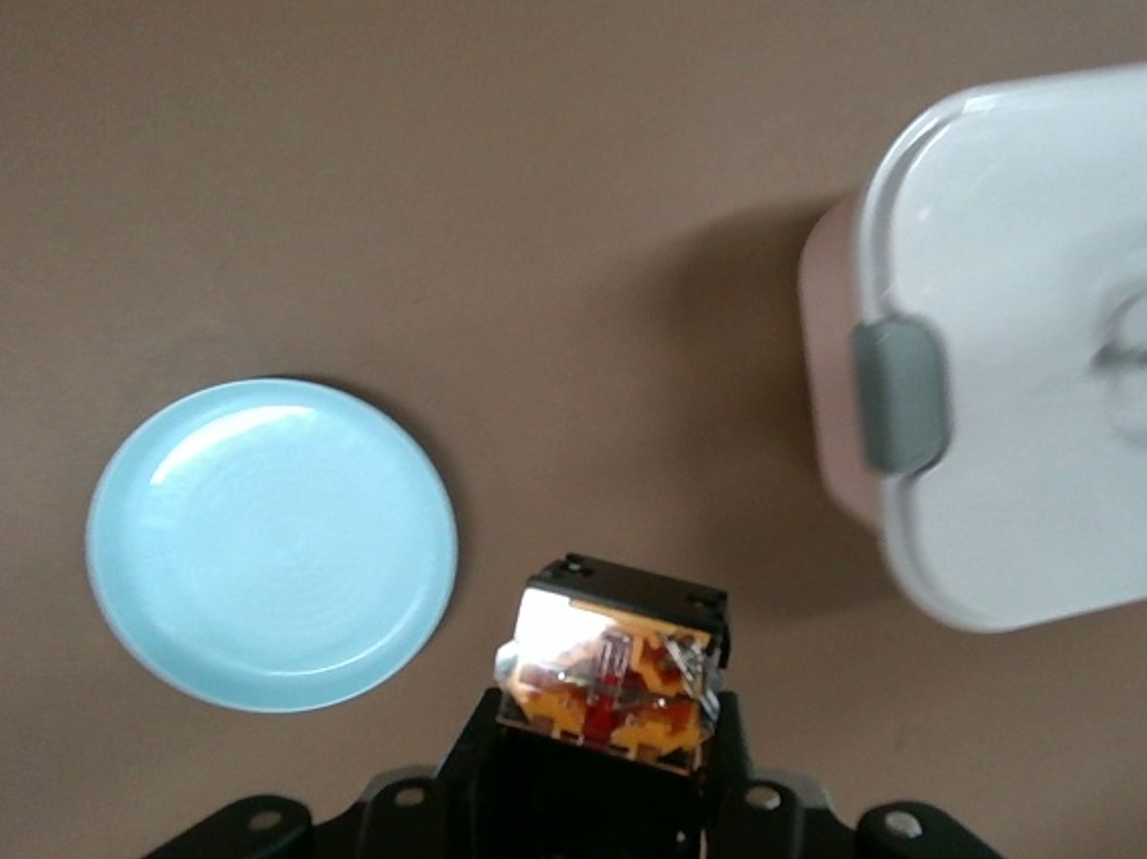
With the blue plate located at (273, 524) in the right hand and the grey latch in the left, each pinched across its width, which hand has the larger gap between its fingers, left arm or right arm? right arm
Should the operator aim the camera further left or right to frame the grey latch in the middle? right
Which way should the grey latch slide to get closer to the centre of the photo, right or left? left
